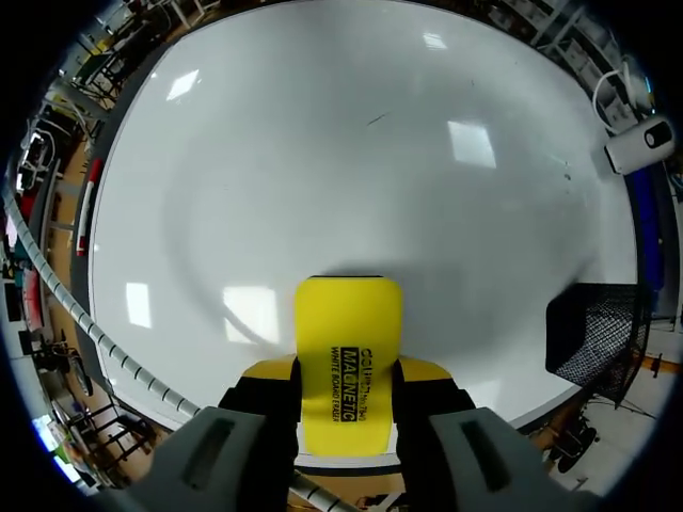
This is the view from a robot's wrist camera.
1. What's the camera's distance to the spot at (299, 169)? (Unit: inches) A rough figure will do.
5 inches
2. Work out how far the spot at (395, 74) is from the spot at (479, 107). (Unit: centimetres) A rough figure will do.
8 centimetres
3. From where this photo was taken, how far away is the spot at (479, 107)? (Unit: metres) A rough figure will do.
0.14 metres
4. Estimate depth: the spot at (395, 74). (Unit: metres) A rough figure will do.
0.14 metres
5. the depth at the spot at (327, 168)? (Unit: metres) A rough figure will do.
0.14 metres
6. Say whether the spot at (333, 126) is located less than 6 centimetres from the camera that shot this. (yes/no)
no
